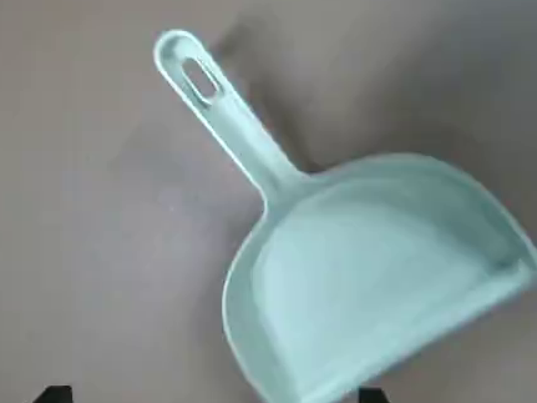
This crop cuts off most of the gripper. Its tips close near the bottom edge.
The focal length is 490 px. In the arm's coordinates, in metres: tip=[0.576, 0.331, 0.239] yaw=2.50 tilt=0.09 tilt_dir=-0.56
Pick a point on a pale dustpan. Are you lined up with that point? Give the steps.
Pale dustpan: pixel (373, 255)
Where the gripper would land: (266, 259)
Gap right in the picture ≈ 0.085 m
Gap up in the picture ≈ 0.006 m
Picture right, in the arm's axes = (cos(yaw), sin(yaw)) = (cos(2.50), sin(2.50)) = (-0.801, 0.598)
Picture up, in the arm's axes = (-sin(yaw), cos(yaw)) = (-0.598, -0.801)
Move = gap right * picture right + gap up * picture up = 0.085 * (-0.801, 0.598) + 0.006 * (-0.598, -0.801) = (-0.072, 0.046) m
Target = tip + move = (0.576, 0.331) + (-0.072, 0.046) = (0.504, 0.377) m
Distance to move = sqrt((-0.072)^2 + 0.046^2) = 0.085 m
Lined up (within 0.02 m)? 0.085 >= 0.02, so no
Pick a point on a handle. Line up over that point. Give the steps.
Handle: pixel (214, 102)
Where the gripper would land: (266, 259)
Gap right in the picture ≈ -0.032 m
Gap up in the picture ≈ 0.118 m
Picture right, in the arm's axes = (cos(yaw), sin(yaw)) = (cos(2.50), sin(2.50)) = (-0.801, 0.598)
Picture up, in the arm's axes = (-sin(yaw), cos(yaw)) = (-0.598, -0.801)
Move = gap right * picture right + gap up * picture up = -0.032 * (-0.801, 0.598) + 0.118 * (-0.598, -0.801) = (-0.045, -0.114) m
Target = tip + move = (0.576, 0.331) + (-0.045, -0.114) = (0.531, 0.217) m
Distance to move = sqrt((-0.045)^2 + (-0.114)^2) = 0.123 m
Lined up already (within 0.02 m)? 0.123 >= 0.02, so no
